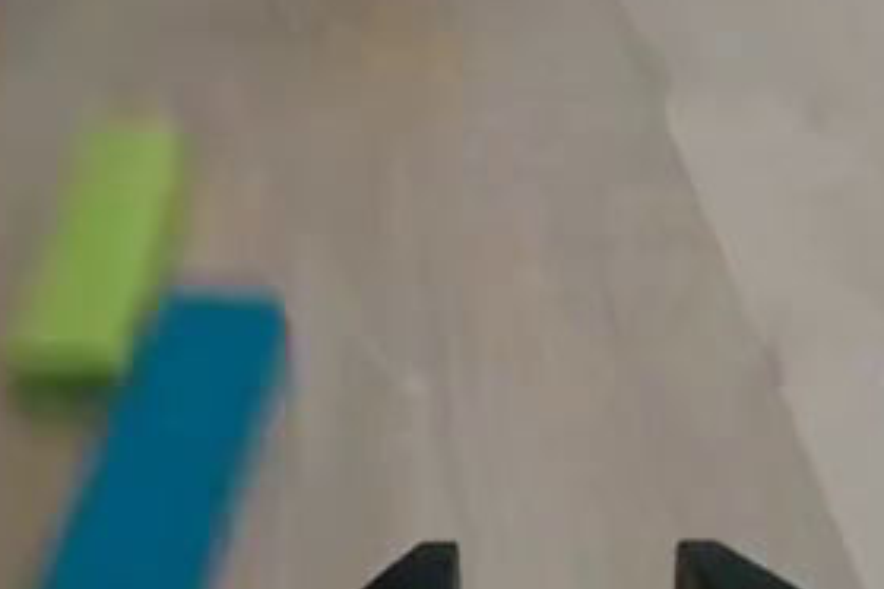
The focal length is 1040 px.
Give me the depth of the small blue wooden block at pixel (191, 403). (in metres) Digits only. -> 0.190
Check whether the width of the yellow-green bar at pixel (93, 292) is under 0.05m. Yes or no? -> Yes.
